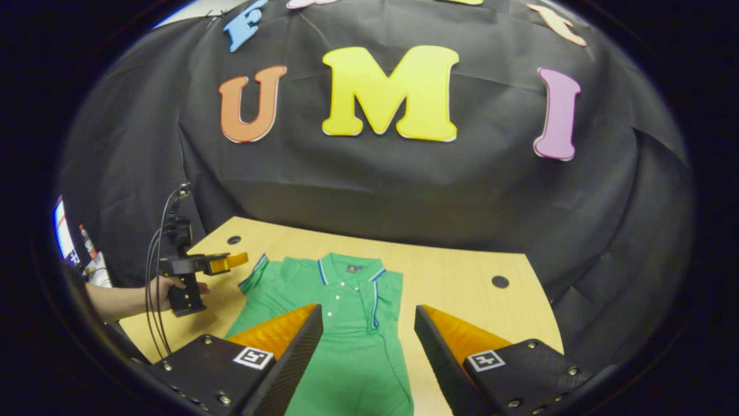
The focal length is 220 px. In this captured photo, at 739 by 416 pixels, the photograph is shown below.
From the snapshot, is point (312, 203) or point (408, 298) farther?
point (312, 203)

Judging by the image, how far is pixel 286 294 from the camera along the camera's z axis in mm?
439

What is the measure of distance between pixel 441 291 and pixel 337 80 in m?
0.66

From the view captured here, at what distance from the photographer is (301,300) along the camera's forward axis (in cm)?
42.5

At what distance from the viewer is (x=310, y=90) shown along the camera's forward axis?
495 mm

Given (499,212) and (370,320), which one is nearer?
(370,320)

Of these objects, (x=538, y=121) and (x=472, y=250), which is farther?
(x=472, y=250)

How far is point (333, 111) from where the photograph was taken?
0.51 metres

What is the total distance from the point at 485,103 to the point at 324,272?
63.1cm

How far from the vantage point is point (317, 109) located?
1.694 feet

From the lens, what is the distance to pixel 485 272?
509 millimetres

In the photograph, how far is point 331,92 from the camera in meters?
0.49

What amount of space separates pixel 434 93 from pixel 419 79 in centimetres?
5.3

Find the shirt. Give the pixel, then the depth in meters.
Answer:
[344,370], 0.270 meters

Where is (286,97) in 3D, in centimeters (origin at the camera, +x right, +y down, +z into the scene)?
(-24.1, -36.7, 51.5)

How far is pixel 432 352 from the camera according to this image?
92 mm

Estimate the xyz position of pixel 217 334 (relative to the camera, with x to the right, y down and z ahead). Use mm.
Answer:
(-334, 305, 293)

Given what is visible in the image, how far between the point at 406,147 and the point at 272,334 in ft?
1.68
